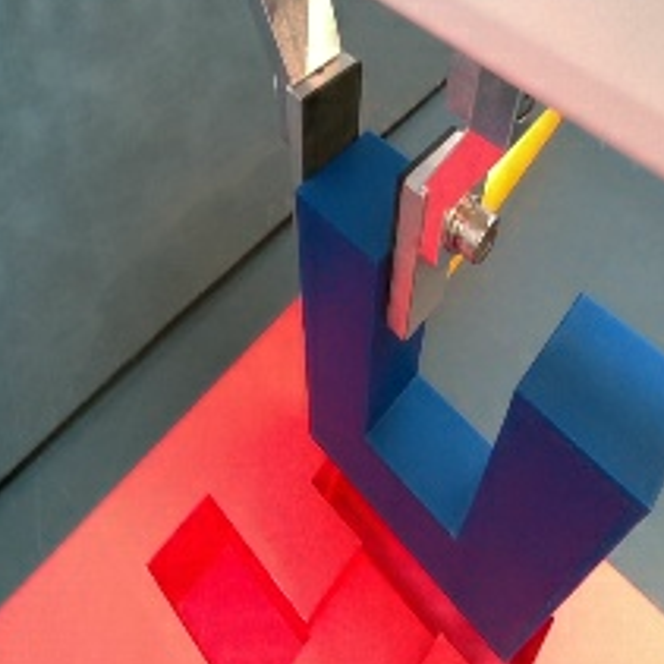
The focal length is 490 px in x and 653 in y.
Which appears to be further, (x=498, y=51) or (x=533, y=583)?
(x=533, y=583)

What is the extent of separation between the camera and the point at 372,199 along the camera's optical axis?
0.144m

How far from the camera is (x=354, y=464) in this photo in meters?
0.206

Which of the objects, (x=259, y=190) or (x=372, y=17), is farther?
(x=372, y=17)

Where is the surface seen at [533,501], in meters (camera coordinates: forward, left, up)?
(0.127, -0.053, -0.033)

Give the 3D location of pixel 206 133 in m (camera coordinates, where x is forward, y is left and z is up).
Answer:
(0.342, 0.086, 0.102)

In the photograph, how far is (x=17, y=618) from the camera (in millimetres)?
195

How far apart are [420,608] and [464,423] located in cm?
8.8

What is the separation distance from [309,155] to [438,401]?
0.090 metres

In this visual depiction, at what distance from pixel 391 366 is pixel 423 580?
110 millimetres

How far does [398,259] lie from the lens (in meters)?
0.131

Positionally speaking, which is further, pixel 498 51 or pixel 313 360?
pixel 313 360

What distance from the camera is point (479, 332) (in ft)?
1.078

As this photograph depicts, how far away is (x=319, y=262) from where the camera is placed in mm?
154

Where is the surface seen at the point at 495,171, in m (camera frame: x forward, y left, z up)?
(0.352, -0.116, 0.085)

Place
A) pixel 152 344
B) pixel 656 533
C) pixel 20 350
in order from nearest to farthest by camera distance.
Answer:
pixel 656 533
pixel 20 350
pixel 152 344

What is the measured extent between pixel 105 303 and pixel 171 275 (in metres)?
0.044

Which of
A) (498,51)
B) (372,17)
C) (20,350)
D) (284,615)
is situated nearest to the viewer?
(498,51)

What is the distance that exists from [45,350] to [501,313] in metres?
0.290

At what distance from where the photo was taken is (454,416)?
19.0 centimetres

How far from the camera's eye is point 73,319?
298 mm

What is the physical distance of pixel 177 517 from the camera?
214 mm

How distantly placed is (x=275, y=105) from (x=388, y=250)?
0.267 metres
